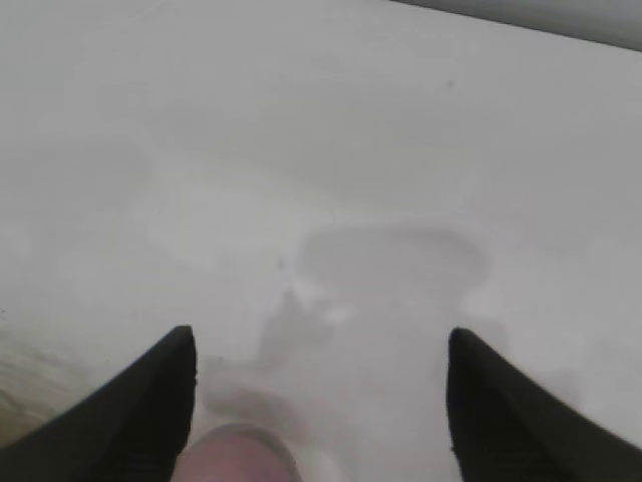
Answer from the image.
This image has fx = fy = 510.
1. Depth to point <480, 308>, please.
I'd estimate 0.220 m.
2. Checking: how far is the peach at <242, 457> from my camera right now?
I'd say 0.199 m.
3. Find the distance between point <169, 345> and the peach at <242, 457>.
About 0.111 m, straight-line.
